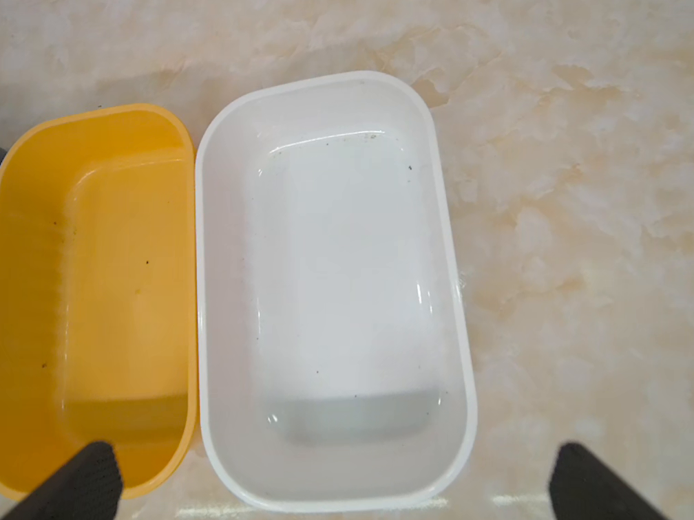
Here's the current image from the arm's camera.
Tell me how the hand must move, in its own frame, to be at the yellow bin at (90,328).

Left by 20.0 cm / down by 15.7 cm / forward by 23.2 cm

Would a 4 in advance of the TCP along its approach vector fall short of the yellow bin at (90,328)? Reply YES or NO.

YES

